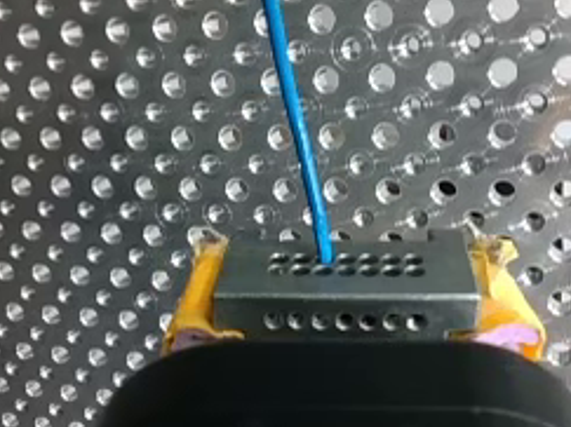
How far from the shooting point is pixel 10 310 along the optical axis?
13.39 inches

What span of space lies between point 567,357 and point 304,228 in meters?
0.107

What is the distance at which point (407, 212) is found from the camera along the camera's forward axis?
0.250 metres

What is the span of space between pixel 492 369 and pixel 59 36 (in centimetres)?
24.5

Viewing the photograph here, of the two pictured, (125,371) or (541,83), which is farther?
(125,371)

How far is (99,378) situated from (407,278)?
0.249m

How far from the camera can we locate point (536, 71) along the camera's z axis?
0.220 metres

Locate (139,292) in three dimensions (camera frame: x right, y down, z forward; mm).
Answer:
(-62, 34, 306)

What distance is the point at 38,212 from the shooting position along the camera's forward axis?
1.031ft

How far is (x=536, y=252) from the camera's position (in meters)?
0.237

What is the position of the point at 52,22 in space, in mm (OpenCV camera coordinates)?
(-88, -73, 281)

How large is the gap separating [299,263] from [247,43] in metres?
0.151

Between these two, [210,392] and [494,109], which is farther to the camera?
[494,109]

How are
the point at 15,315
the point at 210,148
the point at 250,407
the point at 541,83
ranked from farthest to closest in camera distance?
the point at 15,315, the point at 210,148, the point at 541,83, the point at 250,407

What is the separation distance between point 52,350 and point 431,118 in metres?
0.209

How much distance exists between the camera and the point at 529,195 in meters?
0.232

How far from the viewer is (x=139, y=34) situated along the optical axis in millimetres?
269

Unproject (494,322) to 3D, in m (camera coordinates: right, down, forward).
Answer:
(0.033, 0.017, 0.110)

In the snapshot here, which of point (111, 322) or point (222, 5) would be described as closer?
point (222, 5)

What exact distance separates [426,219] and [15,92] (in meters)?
0.173

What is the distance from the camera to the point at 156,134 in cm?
28.0

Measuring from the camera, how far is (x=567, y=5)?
0.691 feet

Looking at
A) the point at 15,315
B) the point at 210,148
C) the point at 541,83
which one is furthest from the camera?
the point at 15,315
